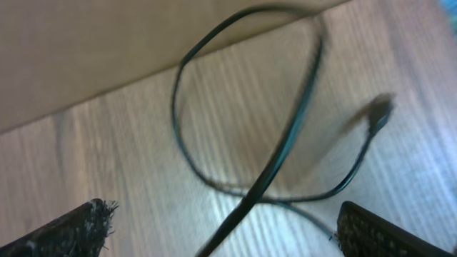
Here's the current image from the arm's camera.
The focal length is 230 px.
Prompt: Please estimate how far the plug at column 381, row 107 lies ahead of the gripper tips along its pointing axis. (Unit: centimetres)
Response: 13.2cm

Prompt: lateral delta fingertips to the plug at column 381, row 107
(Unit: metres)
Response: right by 0.144m

